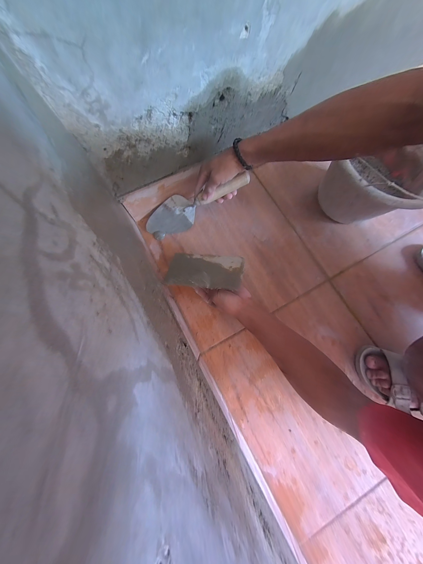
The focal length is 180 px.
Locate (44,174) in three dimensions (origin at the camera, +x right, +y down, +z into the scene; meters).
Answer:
(-0.110, -0.071, 0.121)

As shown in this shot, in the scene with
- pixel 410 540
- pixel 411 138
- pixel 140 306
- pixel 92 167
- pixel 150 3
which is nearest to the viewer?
pixel 140 306

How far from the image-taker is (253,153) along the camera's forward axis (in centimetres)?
33.9

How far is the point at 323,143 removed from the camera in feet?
0.926

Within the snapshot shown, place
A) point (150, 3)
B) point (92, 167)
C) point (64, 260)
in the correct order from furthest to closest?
point (92, 167), point (150, 3), point (64, 260)

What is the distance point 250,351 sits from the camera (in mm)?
430

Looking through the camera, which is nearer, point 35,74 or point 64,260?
point 64,260

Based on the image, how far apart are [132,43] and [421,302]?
746mm

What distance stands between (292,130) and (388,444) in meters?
0.441

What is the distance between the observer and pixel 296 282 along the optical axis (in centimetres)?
47.2

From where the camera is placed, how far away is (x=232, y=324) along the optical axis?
1.474 ft

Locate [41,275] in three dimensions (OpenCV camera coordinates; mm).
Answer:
(-66, -3, 72)

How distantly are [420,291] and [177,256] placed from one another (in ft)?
2.023

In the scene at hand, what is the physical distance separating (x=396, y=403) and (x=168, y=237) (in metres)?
0.626

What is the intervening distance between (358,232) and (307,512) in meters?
0.641

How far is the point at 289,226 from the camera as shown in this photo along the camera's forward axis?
50.4 cm

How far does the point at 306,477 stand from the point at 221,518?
16.10 inches

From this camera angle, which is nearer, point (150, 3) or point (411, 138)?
point (150, 3)

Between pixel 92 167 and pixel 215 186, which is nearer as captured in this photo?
pixel 92 167

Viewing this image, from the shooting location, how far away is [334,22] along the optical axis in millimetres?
312

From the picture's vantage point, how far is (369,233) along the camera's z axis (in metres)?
0.502

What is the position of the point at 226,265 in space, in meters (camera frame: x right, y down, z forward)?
(0.032, -0.034, 0.391)

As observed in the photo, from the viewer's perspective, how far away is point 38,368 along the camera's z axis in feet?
0.171
